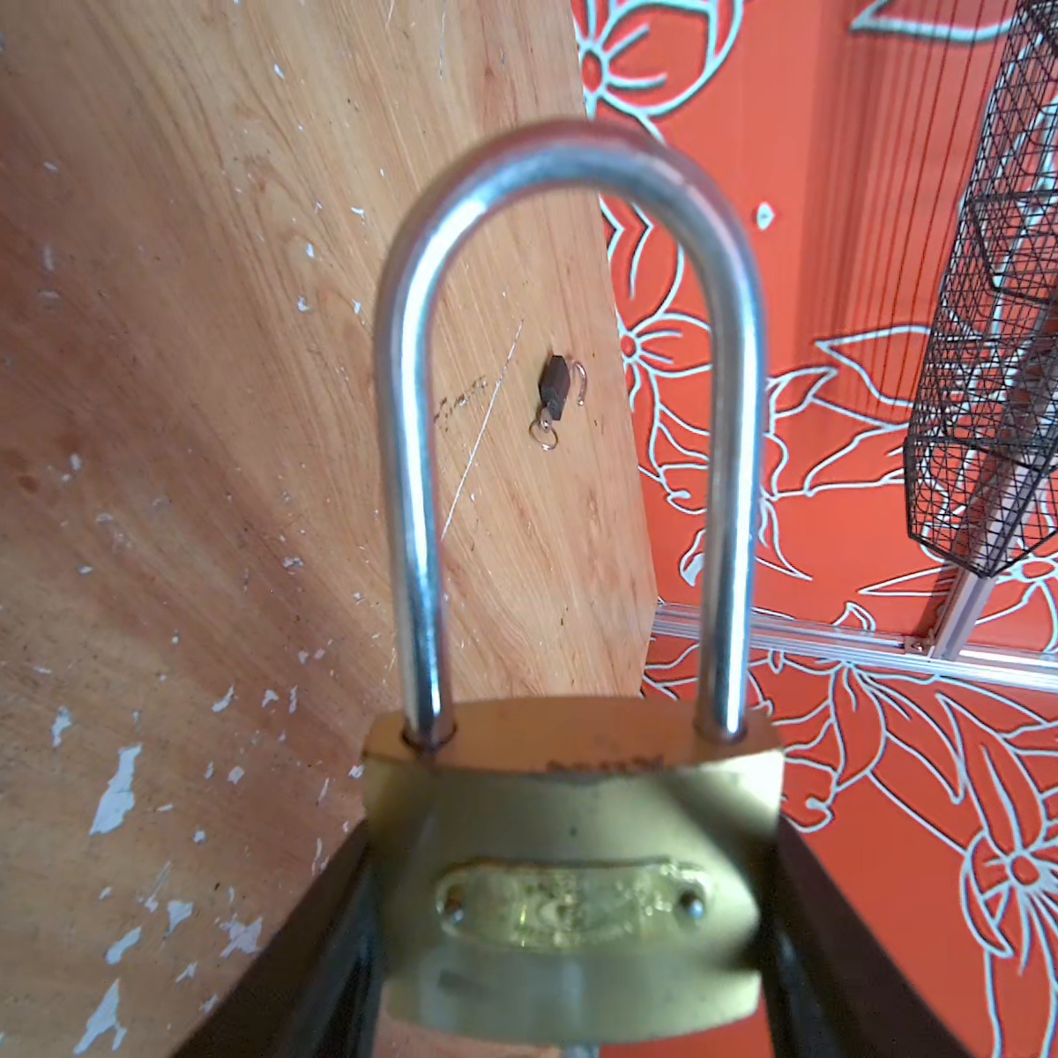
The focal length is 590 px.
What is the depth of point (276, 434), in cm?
19.3
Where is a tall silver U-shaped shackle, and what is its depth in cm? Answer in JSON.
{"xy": [561, 152], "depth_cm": 6.5}
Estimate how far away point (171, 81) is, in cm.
15.3
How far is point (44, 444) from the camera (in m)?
0.131
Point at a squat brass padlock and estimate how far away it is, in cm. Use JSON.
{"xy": [572, 824], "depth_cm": 8.1}
